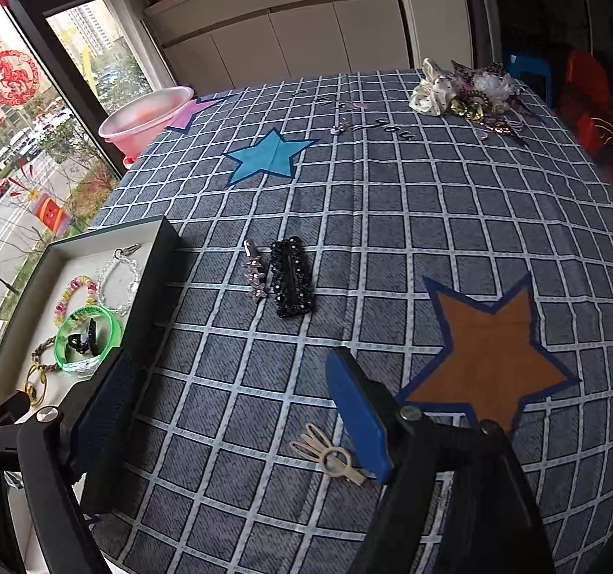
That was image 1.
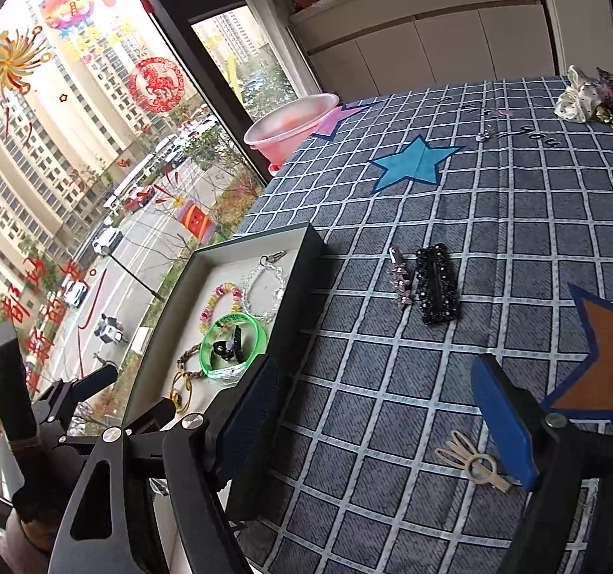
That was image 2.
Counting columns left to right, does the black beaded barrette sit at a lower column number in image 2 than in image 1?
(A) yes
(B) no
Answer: B
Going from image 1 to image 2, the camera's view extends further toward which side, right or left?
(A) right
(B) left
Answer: B
